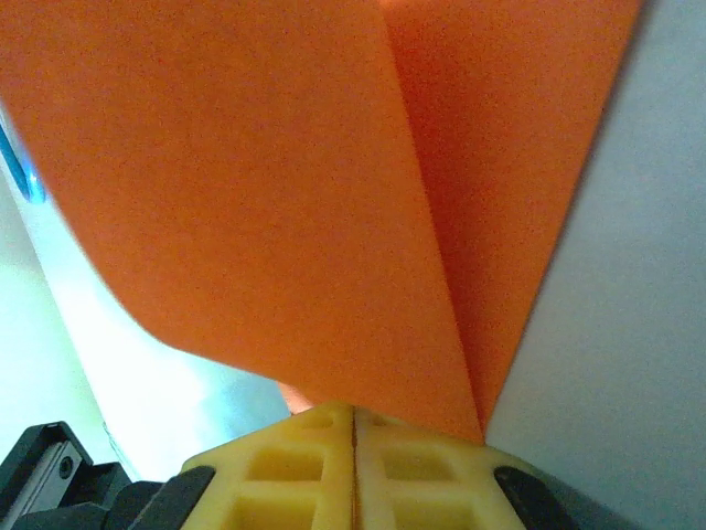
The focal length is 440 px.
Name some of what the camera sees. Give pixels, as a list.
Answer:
- orange sheet (276, 199)

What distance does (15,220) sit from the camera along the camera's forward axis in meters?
0.561

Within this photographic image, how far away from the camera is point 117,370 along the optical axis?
35.2 cm

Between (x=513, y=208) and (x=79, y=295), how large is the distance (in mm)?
411

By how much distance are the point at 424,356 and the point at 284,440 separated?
27 millimetres

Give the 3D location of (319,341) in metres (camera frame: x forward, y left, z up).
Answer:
(0.076, 0.006, -0.013)

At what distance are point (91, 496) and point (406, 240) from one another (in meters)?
0.133

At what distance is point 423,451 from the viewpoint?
71 millimetres

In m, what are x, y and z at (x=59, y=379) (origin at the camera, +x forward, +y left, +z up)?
(0.611, 0.416, -0.162)

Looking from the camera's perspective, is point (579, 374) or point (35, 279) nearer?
point (579, 374)

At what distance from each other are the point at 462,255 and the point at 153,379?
23.6 centimetres

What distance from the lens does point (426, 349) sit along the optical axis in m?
0.069

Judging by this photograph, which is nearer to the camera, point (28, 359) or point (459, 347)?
point (459, 347)

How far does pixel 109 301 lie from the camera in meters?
0.273

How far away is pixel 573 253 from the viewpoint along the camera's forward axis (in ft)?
0.161

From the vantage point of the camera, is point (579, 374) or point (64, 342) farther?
point (64, 342)

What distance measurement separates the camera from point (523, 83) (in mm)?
50

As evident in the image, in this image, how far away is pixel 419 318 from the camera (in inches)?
2.68
